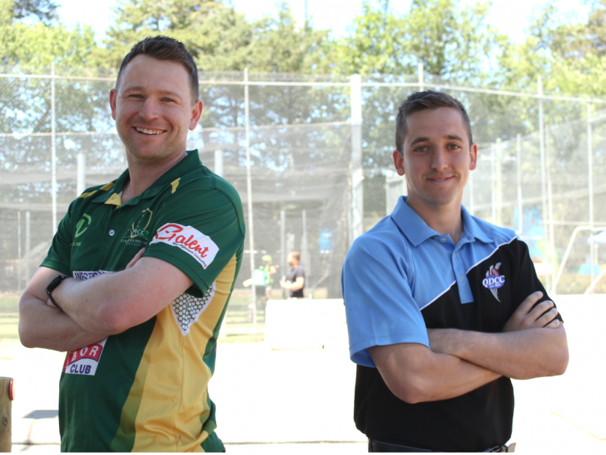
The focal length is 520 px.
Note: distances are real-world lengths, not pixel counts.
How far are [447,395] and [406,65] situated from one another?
25721mm

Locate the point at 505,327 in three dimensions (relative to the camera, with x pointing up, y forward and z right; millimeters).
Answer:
(-375, 1947, 761)

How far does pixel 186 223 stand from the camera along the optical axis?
66.2 inches

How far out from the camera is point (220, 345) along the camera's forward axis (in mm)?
9391

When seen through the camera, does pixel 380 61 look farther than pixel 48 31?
No

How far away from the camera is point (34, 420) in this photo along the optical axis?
4.88 metres

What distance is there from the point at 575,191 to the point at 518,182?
51.8 inches

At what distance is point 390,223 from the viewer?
6.82 ft

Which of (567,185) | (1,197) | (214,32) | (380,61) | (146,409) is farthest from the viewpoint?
(214,32)

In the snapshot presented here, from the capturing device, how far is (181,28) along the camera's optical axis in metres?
35.8

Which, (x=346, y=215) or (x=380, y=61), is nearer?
(x=346, y=215)

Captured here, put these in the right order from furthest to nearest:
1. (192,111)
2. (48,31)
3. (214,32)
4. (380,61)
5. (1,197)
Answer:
(214,32) → (48,31) → (380,61) → (1,197) → (192,111)

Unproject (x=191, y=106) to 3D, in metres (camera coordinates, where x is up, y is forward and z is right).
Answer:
(0.47, 2.00, -0.43)

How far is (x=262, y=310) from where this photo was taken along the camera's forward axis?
35.1 ft

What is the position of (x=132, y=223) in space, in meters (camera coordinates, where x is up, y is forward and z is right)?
(0.01, 1.77, -0.58)

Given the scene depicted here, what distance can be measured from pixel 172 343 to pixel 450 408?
967mm

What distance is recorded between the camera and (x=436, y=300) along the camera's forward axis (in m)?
1.88

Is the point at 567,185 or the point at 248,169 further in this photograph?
the point at 567,185

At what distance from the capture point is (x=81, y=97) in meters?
9.82

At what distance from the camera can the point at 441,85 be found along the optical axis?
34.5 ft

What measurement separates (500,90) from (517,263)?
1014 centimetres

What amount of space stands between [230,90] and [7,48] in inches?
833

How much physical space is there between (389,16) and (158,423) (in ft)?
86.6
